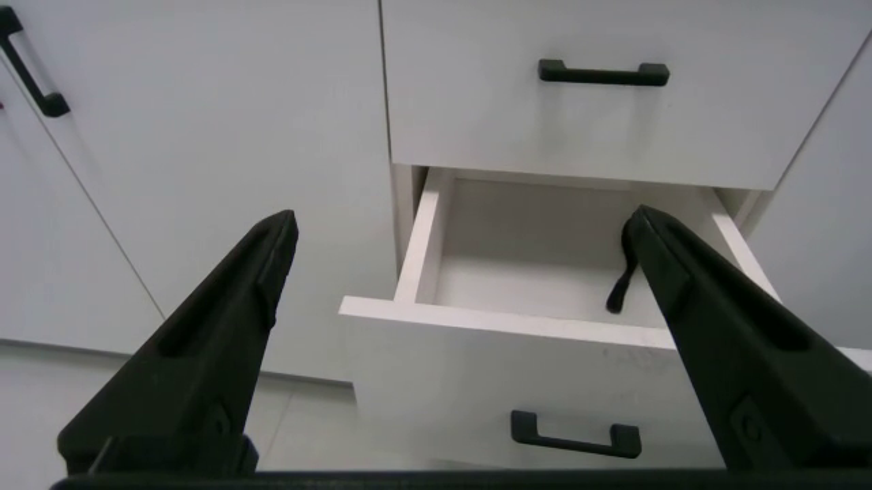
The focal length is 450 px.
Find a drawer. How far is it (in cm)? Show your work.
Pixel: (710, 129)
Edges: (388, 94), (830, 94)
Apparent size = 830 − 388 = 442 px
Actual size ≈ 36.2 cm
Distance from the camera = focal length × actual size / apparent size = 450 × 36.2 / 442 = 36.9 cm
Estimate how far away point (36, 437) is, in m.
0.73
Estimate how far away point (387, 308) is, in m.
0.32
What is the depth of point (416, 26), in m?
0.36
